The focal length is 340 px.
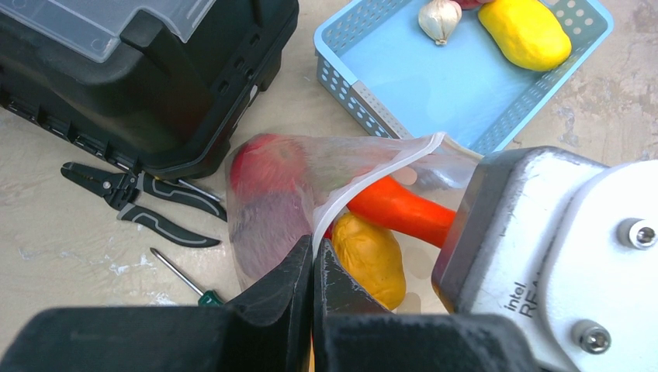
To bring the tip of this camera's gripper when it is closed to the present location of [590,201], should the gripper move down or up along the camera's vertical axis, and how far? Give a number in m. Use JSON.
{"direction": "up", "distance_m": 0.022}

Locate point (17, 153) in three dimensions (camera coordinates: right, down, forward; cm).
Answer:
(-32.8, -3.6, 34.4)

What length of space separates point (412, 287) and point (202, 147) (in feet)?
0.874

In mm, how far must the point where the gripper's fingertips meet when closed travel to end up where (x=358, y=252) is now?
116

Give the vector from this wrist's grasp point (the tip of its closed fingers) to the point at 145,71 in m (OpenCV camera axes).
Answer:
(-0.093, -0.086, 0.029)

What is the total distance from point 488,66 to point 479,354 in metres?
0.482

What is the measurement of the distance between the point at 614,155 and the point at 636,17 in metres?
0.226

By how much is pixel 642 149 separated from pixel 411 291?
381 millimetres

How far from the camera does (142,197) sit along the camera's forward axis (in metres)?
0.352

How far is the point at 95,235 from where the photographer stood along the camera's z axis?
0.339 metres

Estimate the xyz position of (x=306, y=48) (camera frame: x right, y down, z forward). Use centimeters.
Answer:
(-3.3, -17.1, 41.1)

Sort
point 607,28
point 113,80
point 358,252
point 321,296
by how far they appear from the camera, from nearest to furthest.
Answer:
point 321,296 < point 113,80 < point 358,252 < point 607,28

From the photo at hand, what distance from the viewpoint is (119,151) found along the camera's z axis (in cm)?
24.9

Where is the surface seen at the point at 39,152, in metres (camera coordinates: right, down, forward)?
(-0.308, -0.037, 0.347)

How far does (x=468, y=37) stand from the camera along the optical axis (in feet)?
1.447

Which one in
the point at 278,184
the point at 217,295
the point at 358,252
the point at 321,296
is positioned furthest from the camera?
the point at 217,295

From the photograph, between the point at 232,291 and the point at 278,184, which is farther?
the point at 232,291

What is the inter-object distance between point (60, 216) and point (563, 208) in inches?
16.68

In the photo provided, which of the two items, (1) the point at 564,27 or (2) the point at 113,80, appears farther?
(1) the point at 564,27

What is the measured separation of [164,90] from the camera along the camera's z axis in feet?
0.637

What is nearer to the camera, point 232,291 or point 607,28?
point 232,291

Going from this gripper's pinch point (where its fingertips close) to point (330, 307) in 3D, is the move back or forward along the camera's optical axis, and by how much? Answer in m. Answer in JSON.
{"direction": "back", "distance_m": 0.074}

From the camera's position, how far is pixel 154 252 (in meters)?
0.340

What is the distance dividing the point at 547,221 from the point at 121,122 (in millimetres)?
214

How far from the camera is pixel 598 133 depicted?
447mm

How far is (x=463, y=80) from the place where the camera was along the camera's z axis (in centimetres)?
42.9

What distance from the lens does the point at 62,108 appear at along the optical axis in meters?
0.231
